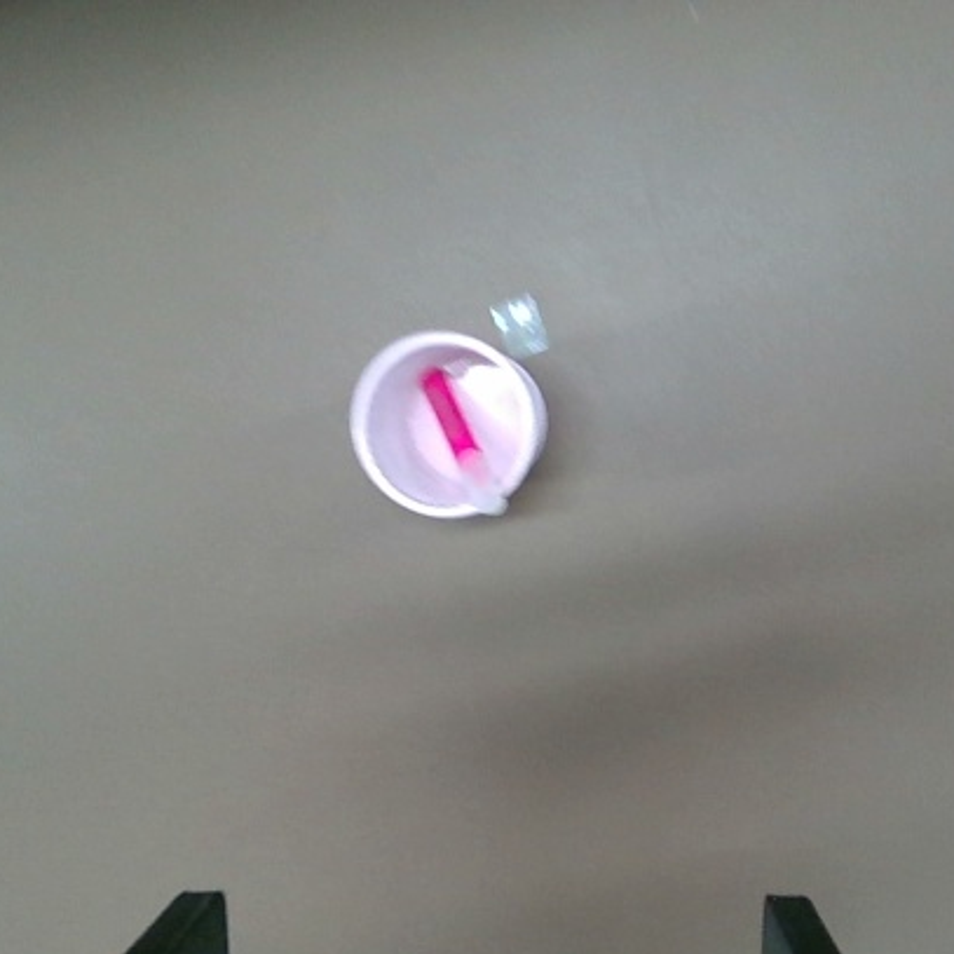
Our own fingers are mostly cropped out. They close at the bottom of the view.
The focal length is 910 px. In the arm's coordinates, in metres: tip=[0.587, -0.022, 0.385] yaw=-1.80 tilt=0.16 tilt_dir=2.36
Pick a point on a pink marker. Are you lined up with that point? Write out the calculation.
Pink marker: at (484, 493)
Where the gripper would land: (592, 530)
Offset right in the picture ≈ -0.049 m
Offset up in the picture ≈ 0.036 m
Picture right, in the arm's axes = (cos(yaw), sin(yaw)) = (cos(-1.80), sin(-1.80)) = (-0.227, -0.974)
Picture up, in the arm's axes = (-sin(yaw), cos(yaw)) = (0.974, -0.227)
Move = offset right × picture right + offset up × picture up = -0.049 × (-0.227, -0.974) + 0.036 × (0.974, -0.227) = (0.046, 0.040) m
Goal = tip + move = (0.587, -0.022) + (0.046, 0.040) = (0.633, 0.018) m
Length of the move = √(0.046² + 0.040²) = 0.061 m
Lined up (within 0.02 m)? 0.061 ≥ 0.02, so no
